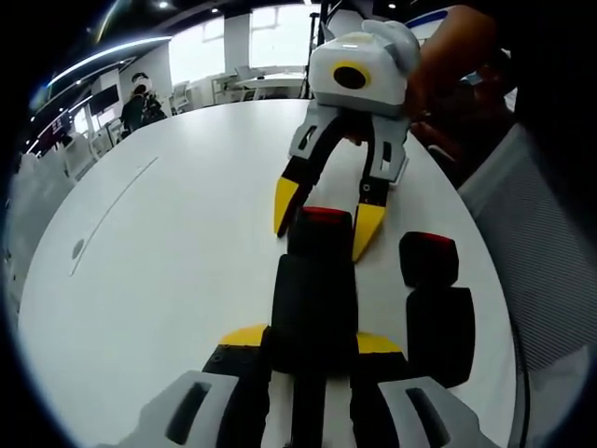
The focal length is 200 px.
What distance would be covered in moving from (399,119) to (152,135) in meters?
0.70

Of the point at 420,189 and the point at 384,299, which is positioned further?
the point at 420,189

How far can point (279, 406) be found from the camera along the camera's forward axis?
0.09 metres

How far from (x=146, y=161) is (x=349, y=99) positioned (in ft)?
1.41

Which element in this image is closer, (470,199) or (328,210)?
(328,210)

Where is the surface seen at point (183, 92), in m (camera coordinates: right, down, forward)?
(-2.854, -3.304, 2.895)

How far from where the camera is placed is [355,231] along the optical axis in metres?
0.15

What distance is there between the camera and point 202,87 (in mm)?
3164

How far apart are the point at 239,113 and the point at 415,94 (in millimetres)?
503

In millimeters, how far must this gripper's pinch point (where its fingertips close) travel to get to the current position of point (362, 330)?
38

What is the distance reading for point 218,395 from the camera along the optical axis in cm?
4.5

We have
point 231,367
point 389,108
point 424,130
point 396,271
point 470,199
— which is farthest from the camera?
point 424,130

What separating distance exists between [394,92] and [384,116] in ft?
0.12

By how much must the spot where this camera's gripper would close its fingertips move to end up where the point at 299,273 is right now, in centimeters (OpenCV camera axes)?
(-0.9, -3.5, 0.9)

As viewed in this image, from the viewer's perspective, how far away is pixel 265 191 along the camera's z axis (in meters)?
0.22

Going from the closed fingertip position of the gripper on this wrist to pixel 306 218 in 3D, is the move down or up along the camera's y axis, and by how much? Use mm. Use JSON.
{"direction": "up", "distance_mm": 73}

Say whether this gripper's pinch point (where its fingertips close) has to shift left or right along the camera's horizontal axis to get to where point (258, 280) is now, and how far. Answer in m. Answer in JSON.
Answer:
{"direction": "left", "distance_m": 0.043}

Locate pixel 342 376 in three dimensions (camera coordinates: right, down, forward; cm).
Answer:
(2.3, 9.1, 10.6)

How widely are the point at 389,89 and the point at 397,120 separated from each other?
0.134ft

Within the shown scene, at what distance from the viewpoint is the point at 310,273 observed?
0.409 feet

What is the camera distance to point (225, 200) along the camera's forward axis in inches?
8.28

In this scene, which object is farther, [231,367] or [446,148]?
[446,148]

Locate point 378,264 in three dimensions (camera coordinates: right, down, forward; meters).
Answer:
(0.060, 0.023, 0.163)

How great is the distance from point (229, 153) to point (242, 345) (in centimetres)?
29.8

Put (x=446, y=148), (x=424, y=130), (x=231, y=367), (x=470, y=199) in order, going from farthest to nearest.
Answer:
(x=424, y=130)
(x=446, y=148)
(x=470, y=199)
(x=231, y=367)

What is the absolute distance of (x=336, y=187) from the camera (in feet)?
0.75

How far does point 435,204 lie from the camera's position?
22.1cm
